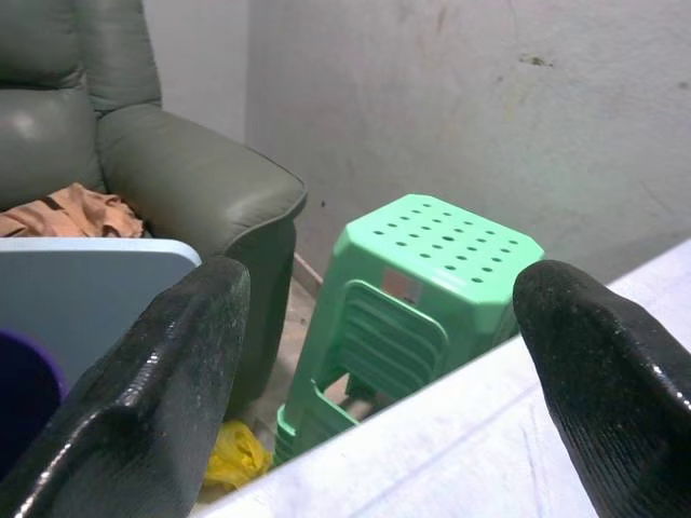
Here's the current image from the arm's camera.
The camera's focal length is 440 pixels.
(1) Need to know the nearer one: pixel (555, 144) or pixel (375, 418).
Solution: Pixel (375, 418) is the nearer one.
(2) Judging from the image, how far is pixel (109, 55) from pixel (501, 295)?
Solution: That's roughly 38.8 inches.
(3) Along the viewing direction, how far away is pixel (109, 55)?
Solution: Its depth is about 38.9 inches.
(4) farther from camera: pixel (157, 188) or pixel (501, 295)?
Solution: pixel (157, 188)
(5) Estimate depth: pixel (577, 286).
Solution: The camera is 3.2 inches from pixel (577, 286).
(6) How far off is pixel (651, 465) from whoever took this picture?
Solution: Roughly 2.4 inches.
